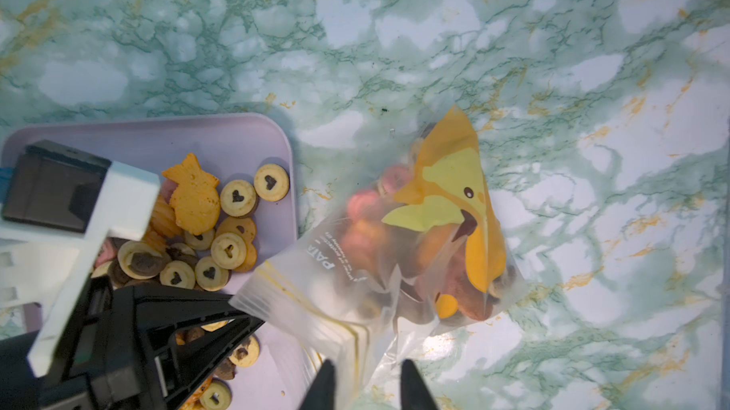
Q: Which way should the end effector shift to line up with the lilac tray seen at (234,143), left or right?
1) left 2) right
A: 1
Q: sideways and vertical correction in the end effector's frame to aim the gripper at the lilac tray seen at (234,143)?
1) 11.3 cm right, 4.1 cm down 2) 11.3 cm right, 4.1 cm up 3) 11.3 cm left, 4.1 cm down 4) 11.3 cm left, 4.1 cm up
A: 4
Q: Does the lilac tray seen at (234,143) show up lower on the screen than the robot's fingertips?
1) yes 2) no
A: 2
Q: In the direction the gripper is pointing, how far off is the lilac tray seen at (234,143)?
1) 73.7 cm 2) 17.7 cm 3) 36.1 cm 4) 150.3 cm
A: 2
